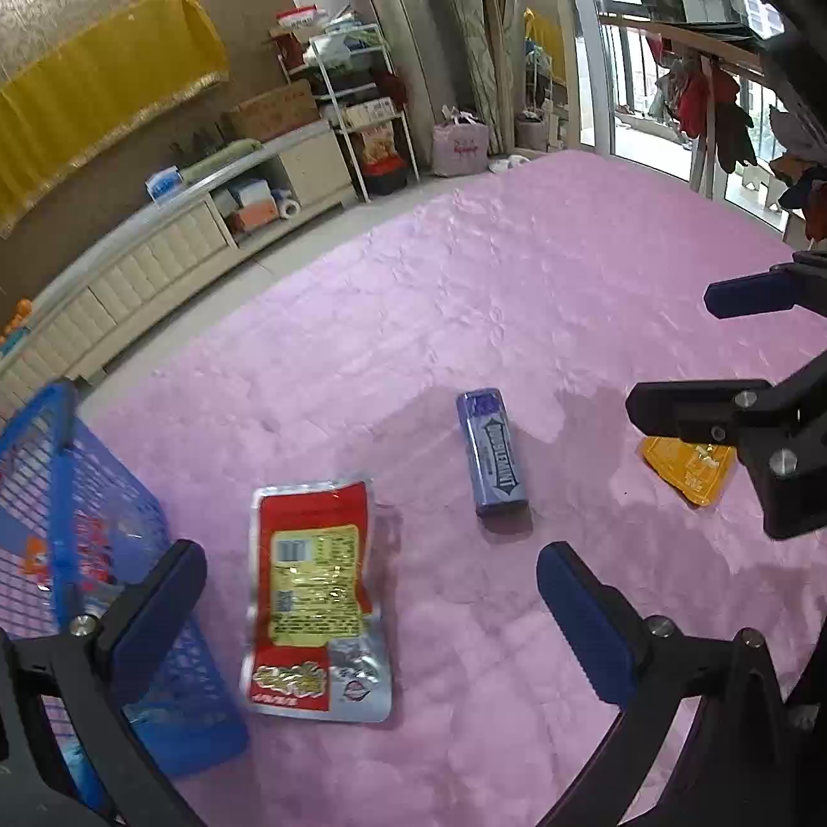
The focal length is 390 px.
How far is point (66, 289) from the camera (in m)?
0.99
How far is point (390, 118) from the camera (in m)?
1.23
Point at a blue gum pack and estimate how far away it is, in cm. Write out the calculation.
Position in the image: (493, 462)
Endpoints: (467, 456), (511, 447)
Span in pixels = √((511 - 467)² + (456 - 447)²) = 45 px
Actual span ≈ 2.6 cm
Depth = focal length × actual span / span in pixels = 390 × 2.6 / 45 = 22.5 cm
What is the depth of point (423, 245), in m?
0.39
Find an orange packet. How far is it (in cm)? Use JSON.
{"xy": [691, 468], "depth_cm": 17.7}
